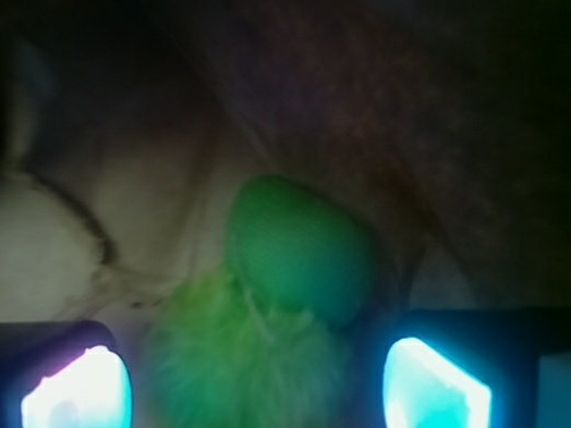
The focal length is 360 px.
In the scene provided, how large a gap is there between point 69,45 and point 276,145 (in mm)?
66

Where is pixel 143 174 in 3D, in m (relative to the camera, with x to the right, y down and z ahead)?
(-0.039, -0.011, 0.096)

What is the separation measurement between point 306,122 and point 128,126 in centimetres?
4.9

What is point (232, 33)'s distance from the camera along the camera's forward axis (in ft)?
0.309

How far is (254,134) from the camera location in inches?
3.99

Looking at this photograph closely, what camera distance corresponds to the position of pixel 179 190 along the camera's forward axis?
0.321 feet

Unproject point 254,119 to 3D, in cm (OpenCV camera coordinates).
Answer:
(-0.8, -2.7, 10.1)

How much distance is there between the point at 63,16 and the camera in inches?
3.68

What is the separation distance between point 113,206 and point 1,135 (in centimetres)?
4.1

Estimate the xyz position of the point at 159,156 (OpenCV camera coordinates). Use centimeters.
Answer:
(-3.5, -1.6, 9.7)

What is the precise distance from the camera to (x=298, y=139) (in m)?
0.101

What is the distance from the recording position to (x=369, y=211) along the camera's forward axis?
0.100m

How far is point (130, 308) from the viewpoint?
0.094 metres

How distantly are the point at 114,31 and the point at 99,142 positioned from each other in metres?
0.033

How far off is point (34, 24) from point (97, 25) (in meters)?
0.019

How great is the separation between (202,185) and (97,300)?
1.69 inches

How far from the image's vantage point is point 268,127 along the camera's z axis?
0.332 feet

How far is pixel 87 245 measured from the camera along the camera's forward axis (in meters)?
0.094
